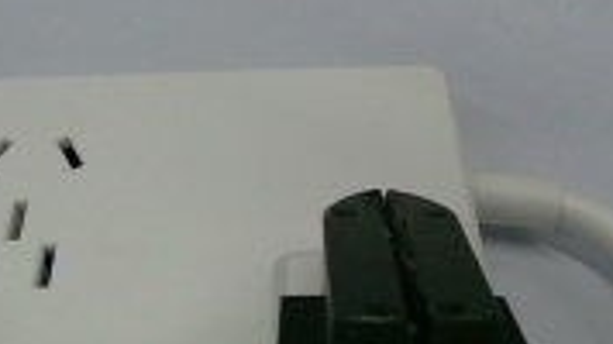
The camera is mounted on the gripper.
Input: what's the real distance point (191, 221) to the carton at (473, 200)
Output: not in the image
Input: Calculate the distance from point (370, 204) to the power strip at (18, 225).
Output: 60 mm
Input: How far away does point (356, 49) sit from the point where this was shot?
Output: 183 mm
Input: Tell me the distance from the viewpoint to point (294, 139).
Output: 133 mm
